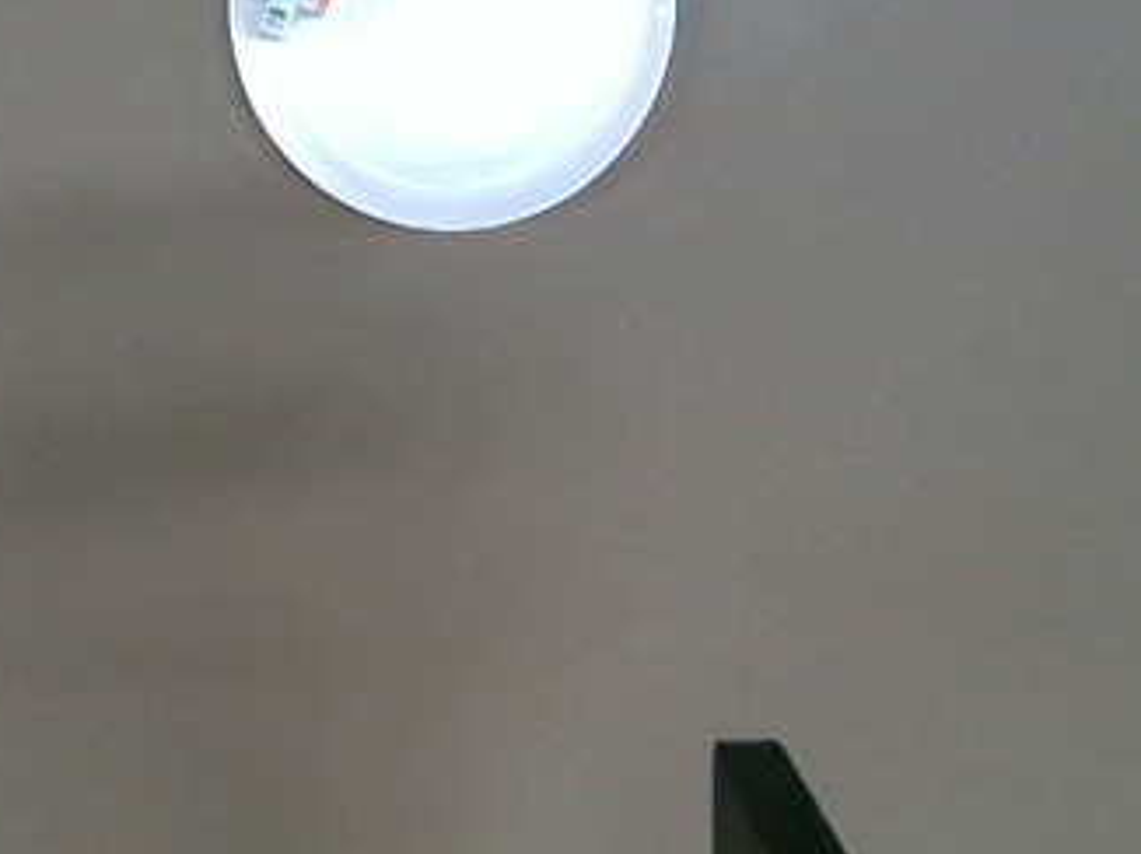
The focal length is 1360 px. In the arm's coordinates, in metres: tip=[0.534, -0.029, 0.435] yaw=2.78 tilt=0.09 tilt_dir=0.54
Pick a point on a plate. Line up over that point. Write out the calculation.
Plate: pixel (477, 71)
Where the gripper would land: (424, 230)
Gap right in the picture ≈ 0.023 m
Gap up in the picture ≈ 0.067 m
Picture right, in the arm's axes = (cos(yaw), sin(yaw)) = (cos(2.78), sin(2.78)) = (-0.935, 0.354)
Picture up, in the arm's axes = (-sin(yaw), cos(yaw)) = (-0.354, -0.935)
Move = gap right × picture right + gap up × picture up = 0.023 × (-0.935, 0.354) + 0.067 × (-0.354, -0.935) = (-0.045, -0.055) m
New position = tip + move = (0.534, -0.029) + (-0.045, -0.055) = (0.489, -0.084) m
Distance to move = √((-0.045)² + (-0.055)²) = 0.071 m
Already lined up (within 0.02 m)? 0.071 ≥ 0.02, so no
